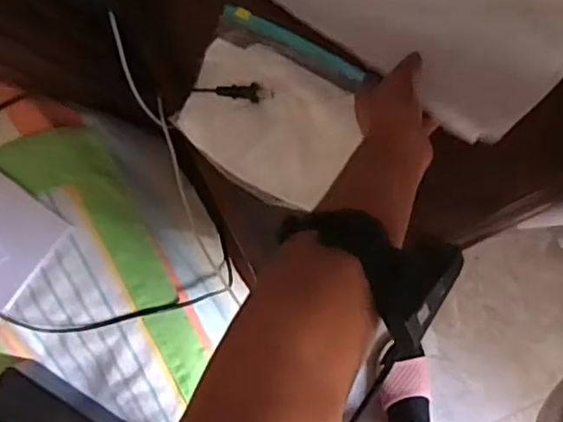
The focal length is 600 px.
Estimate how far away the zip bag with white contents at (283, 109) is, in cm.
61.7
